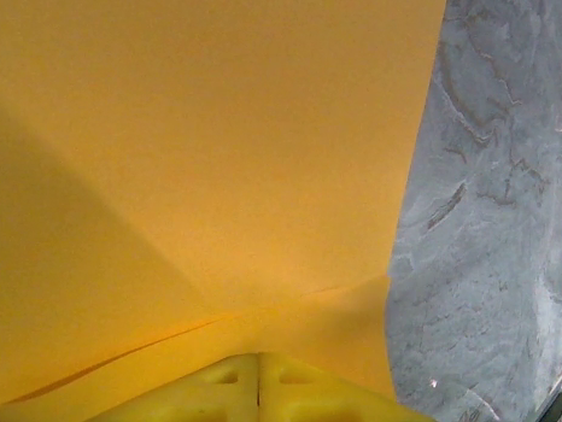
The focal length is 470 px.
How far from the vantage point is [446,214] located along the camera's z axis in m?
0.15

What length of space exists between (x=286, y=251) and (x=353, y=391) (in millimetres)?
28

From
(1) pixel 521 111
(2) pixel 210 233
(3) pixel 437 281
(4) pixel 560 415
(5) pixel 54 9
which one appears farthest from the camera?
(4) pixel 560 415

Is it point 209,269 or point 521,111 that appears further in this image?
point 521,111

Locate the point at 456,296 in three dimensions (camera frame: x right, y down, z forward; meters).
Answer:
(0.062, 0.030, 0.173)

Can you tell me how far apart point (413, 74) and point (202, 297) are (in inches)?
2.81

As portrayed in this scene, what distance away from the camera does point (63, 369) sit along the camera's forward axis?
6.2cm

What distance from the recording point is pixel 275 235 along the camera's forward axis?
88 millimetres

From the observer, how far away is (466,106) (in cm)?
14.0

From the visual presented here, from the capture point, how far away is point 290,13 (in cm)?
7.7

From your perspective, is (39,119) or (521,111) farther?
(521,111)

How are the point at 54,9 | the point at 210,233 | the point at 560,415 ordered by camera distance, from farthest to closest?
the point at 560,415
the point at 210,233
the point at 54,9

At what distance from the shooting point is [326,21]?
8.4 centimetres

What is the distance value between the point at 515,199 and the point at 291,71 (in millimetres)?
151

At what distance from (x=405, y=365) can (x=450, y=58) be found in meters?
0.09

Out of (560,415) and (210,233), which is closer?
(210,233)

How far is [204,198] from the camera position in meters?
0.07

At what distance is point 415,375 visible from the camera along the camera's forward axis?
6.44 inches

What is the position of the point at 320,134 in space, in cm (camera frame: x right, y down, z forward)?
(0.7, -1.5, 9.0)

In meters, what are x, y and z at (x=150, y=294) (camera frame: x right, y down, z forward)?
(-0.020, 0.013, 0.070)

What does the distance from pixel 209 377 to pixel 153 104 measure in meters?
0.05

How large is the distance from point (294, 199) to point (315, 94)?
20mm

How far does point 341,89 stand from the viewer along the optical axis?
92mm
